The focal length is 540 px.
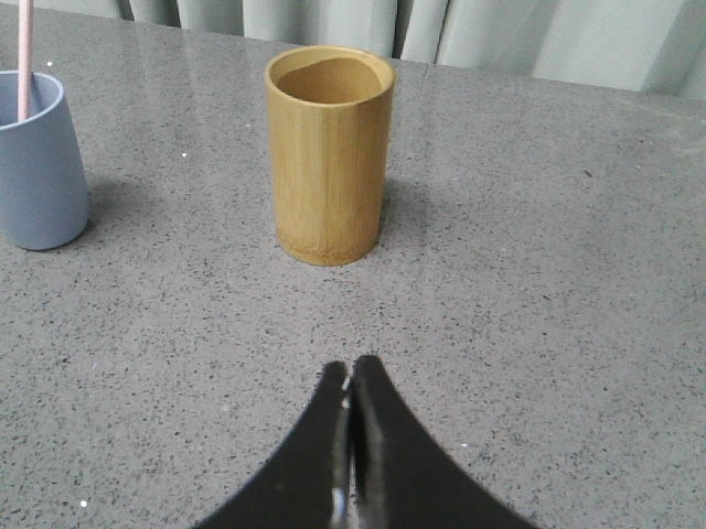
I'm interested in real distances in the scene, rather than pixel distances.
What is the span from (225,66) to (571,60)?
1.327 feet

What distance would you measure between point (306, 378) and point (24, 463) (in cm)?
15.0

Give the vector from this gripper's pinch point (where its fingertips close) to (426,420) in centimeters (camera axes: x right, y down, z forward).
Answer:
(4.0, 6.3, 19.1)

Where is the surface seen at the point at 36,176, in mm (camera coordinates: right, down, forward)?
(-195, -47, 341)

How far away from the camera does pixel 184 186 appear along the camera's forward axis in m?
0.453

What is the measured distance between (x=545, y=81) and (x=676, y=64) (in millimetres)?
142

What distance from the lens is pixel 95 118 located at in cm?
52.2

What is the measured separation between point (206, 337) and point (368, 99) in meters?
0.176

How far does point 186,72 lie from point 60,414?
417 millimetres

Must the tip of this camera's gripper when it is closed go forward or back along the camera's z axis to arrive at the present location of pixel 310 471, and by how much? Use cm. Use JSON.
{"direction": "back", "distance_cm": 4.4}

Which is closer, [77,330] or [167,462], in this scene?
[167,462]

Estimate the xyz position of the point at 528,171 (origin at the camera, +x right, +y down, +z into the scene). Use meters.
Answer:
(0.163, -0.073, 0.496)

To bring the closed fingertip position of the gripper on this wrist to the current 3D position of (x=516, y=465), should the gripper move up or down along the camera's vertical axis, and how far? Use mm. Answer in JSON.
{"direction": "down", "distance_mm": 82}

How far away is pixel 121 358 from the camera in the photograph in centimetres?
32.7

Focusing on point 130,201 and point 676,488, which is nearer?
point 676,488

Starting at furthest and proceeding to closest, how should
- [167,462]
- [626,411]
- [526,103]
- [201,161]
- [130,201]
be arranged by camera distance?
1. [526,103]
2. [201,161]
3. [130,201]
4. [626,411]
5. [167,462]

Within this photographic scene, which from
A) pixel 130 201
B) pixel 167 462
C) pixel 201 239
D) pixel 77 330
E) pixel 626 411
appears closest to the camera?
pixel 167 462

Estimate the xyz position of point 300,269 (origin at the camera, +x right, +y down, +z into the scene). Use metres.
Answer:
(-0.035, 0.013, 0.388)

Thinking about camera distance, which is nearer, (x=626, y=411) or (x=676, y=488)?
(x=676, y=488)

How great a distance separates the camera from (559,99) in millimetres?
598

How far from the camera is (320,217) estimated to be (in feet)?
1.173

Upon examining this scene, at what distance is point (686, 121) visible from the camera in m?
0.576

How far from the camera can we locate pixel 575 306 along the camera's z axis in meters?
0.377

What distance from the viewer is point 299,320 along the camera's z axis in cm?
35.5

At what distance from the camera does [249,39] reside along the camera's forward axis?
2.204ft

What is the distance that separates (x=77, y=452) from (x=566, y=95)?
572mm

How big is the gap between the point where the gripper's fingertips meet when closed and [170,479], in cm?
20.3
